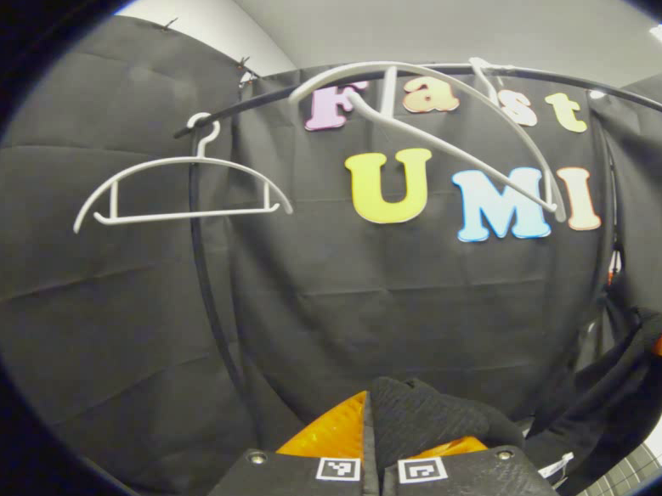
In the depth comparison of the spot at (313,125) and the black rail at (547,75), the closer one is the black rail at (547,75).
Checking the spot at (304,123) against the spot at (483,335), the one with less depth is the spot at (483,335).
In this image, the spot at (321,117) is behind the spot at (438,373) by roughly 18 cm.
